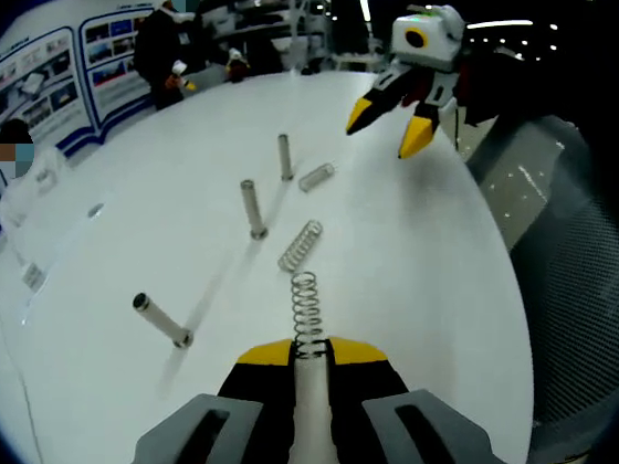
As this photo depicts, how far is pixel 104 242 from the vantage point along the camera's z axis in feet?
0.732

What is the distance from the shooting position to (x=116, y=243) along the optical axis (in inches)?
8.68

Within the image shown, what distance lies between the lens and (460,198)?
0.250 m

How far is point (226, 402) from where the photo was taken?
51mm

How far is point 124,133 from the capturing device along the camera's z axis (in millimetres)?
696

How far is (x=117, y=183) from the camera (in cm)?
34.0

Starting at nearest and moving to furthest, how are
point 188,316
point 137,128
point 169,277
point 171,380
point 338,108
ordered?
point 171,380 < point 188,316 < point 169,277 < point 338,108 < point 137,128

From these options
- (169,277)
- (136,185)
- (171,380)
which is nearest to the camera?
(171,380)

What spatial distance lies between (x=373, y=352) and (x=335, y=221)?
15.5cm

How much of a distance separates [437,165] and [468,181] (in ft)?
0.183

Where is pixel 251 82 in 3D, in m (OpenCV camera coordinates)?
(-0.335, -0.874, 1.140)

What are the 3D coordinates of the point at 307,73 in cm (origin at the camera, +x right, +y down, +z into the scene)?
(-0.5, -95.7, 118.6)

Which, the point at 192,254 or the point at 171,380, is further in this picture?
the point at 192,254

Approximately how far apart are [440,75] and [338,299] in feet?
0.843

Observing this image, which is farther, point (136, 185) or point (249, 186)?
point (136, 185)

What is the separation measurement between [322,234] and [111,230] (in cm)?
28.6

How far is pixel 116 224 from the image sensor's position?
0.248 meters

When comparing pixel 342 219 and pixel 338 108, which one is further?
pixel 338 108

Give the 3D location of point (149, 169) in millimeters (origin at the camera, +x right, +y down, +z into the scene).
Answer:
(-305, -119, 362)

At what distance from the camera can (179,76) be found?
957mm

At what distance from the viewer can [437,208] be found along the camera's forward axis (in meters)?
0.237

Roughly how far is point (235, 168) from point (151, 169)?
0.636ft

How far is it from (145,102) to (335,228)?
101.97 inches
